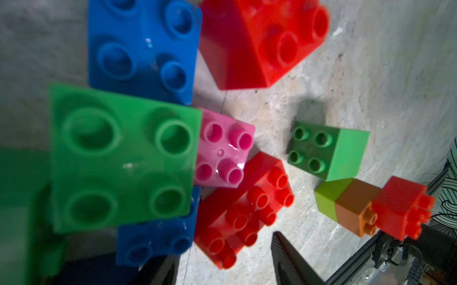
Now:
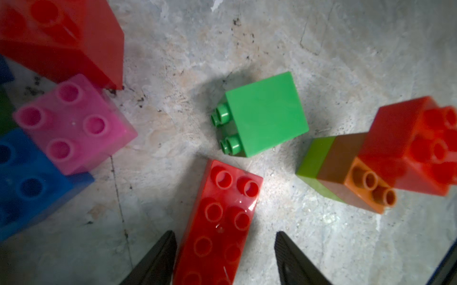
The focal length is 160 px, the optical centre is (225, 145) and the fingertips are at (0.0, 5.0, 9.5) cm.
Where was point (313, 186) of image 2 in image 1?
[319, 203]
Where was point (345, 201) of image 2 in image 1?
[339, 221]
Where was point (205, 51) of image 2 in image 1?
[314, 68]
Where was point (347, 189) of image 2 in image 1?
[355, 218]
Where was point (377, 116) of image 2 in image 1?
[389, 181]
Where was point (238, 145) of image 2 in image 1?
[323, 169]
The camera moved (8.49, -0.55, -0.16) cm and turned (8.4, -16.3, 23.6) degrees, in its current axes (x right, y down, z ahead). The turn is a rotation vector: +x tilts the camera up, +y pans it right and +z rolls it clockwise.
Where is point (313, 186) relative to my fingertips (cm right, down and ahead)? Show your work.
Same point in image 1: (319, 203)
Lens distortion: small
Corrected for the turn = (319, 203) rotated by (-8.4, 16.3, -23.6) degrees = (432, 182)
Parallax in x = 432 - 313 = 119 px
Pixels from centre = 432 - 225 = 207 px
Depth = (focal length * move right - pixels from centre * move ahead) / parallax = (160 * 8.49 - 207 * (-0.16)) / 119 = (1358.4 - (-33.12)) / 119 = 1391.52 / 119 = 11.7 cm
Right of the camera ~ 6.4 cm
Down from the camera ~ 2.8 cm
From the fingertips = (right, down, depth) - fingertips = (6.4, 2.8, 11.7) - (0.0, 5.0, 9.5) = (6.4, -2.2, 2.2) cm
Would closing now pinch that exact spot? no
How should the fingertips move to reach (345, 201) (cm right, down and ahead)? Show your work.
Same point in image 1: (339, 221)
Lens distortion: small
Corrected for the turn = (339, 221) rotated by (-8.4, 16.3, -23.6) degrees = (483, 196)
Parallax in x = 483 - 345 = 138 px
Pixels from centre = 483 - 225 = 258 px
Depth = (focal length * move right - pixels from centre * move ahead) / parallax = (160 * 8.49 - 258 * (-0.16)) / 138 = (1358.4 - (-41.28)) / 138 = 1399.68 / 138 = 10.1 cm
Right of the camera ~ 7.6 cm
Down from the camera ~ 3.3 cm
From the fingertips = (right, down, depth) - fingertips = (7.6, 3.3, 10.1) - (0.0, 5.0, 9.5) = (7.6, -1.7, 0.6) cm
Would closing now pinch that exact spot? no
